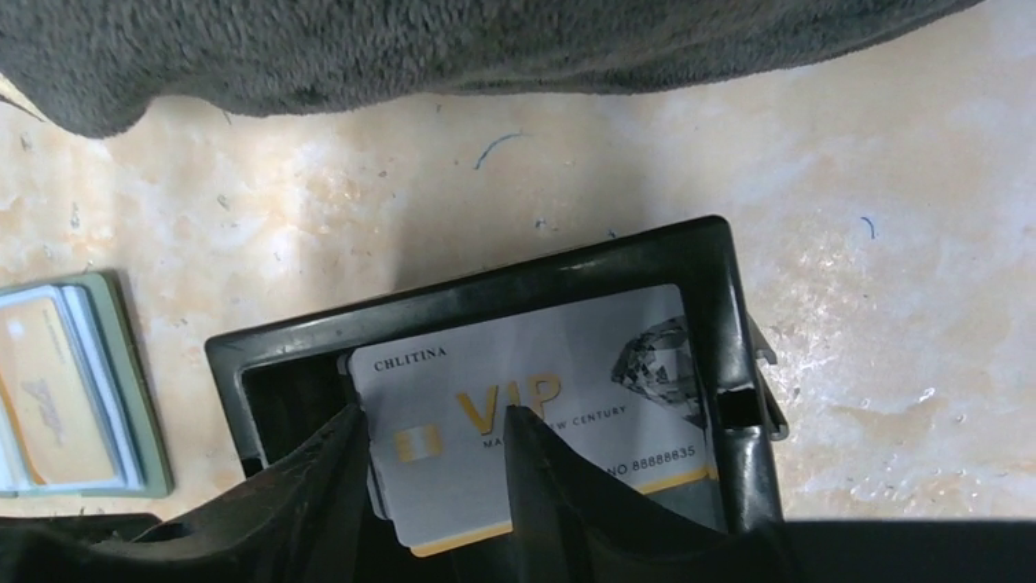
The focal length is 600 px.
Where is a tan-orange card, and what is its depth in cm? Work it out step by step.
Position in the image: (22, 337)
Endpoints: (10, 306), (77, 482)
Size in pixels = sqrt((77 - 10)**2 + (482 - 306)**2) = 188 px
Physical size ~ 8.5 cm
Distance = focal length * physical size / size in pixels = 600 * 8.5 / 188 = 27.1 cm
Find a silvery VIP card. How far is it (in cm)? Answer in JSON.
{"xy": [588, 360], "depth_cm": 13.7}
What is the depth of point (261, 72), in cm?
7.7
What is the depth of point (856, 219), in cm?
16.2
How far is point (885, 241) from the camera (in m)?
0.161
